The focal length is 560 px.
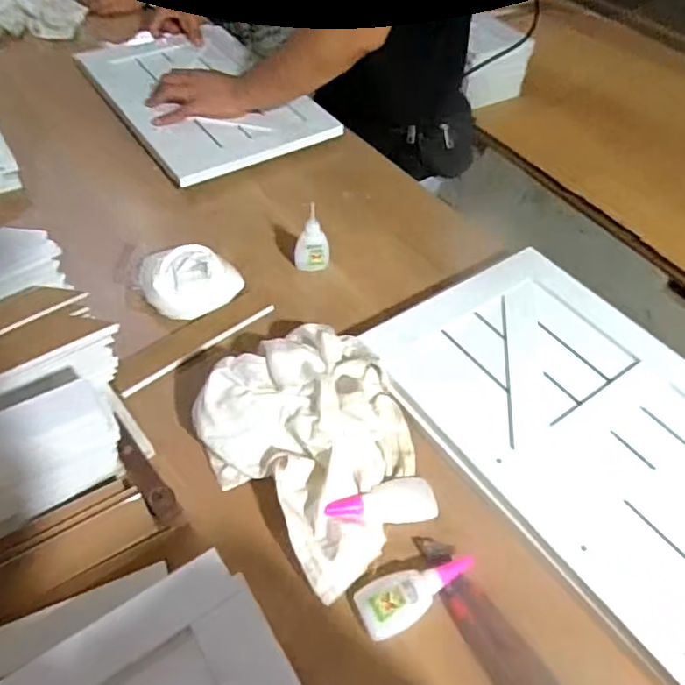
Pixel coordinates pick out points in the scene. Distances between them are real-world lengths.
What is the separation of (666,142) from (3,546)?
258.5 cm

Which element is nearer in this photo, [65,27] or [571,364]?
[571,364]

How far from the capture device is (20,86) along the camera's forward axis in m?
0.869

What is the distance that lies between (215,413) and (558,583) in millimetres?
315

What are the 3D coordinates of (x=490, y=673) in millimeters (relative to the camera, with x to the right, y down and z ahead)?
(110, 247, 417)

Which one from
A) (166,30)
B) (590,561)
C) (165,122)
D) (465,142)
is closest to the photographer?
(590,561)

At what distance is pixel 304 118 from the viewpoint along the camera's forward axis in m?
0.862

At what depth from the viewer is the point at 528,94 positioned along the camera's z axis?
241.5 centimetres

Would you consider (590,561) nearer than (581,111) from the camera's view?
Yes

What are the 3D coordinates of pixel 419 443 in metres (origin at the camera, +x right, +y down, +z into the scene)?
(0.074, 0.097, 0.535)

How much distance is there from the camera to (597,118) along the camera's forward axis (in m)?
2.348

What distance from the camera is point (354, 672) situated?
1.402 ft

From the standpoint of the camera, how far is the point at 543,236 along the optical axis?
1.785 m

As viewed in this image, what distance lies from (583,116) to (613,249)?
0.990 m

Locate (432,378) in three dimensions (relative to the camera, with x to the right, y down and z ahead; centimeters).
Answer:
(9.2, 3.7, 56.9)

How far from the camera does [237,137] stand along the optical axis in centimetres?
83.2

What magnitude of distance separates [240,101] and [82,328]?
41.6 cm

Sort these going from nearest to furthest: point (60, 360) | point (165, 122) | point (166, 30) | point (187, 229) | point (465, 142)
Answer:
point (60, 360) < point (187, 229) < point (165, 122) < point (465, 142) < point (166, 30)

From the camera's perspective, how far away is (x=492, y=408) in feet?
1.788

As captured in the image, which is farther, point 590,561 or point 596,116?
point 596,116

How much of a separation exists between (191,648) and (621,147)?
2.556 m

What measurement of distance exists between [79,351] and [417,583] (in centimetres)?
35.8

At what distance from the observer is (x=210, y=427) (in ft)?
1.605
